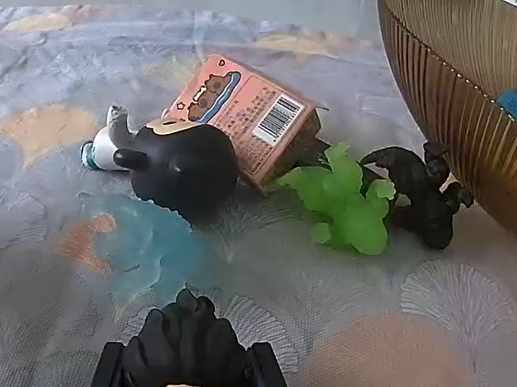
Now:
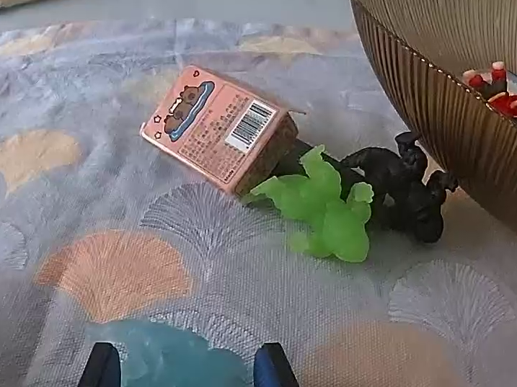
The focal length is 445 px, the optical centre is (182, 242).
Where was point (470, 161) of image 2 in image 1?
[486, 169]
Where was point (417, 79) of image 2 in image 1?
[443, 88]
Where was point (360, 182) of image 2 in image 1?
[381, 179]
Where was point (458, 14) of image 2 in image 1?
[469, 32]
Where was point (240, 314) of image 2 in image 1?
[262, 296]
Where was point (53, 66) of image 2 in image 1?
[72, 44]
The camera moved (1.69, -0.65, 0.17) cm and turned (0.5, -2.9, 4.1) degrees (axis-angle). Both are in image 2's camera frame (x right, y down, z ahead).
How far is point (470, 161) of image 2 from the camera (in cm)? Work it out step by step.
In image 1: (486, 169)
Lens distortion: too large to triangulate
Depth ≈ 12.4 cm
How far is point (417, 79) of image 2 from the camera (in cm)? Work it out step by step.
In image 1: (443, 88)
Lens distortion: too large to triangulate
Depth ≈ 12.5 cm
